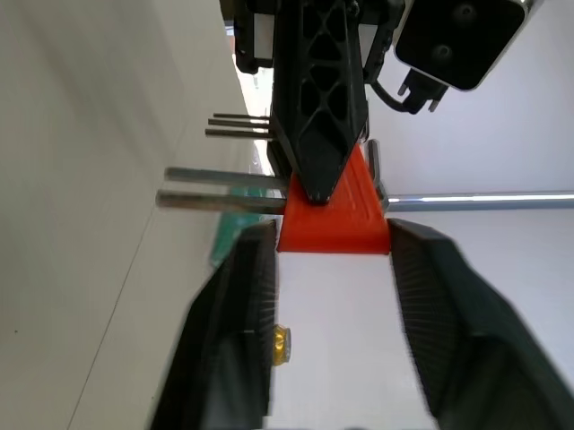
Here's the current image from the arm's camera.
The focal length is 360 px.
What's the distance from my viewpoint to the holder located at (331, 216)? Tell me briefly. 9.9 cm, roughly.
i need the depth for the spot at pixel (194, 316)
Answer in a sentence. I'd say 6.8 cm.
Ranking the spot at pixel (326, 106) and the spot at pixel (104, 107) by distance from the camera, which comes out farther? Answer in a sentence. The spot at pixel (104, 107) is more distant.
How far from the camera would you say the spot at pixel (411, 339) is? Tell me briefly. 8.3 cm or so.
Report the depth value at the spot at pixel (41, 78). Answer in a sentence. It's about 25.1 cm away.
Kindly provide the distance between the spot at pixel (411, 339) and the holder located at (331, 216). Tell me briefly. About 3.7 cm.
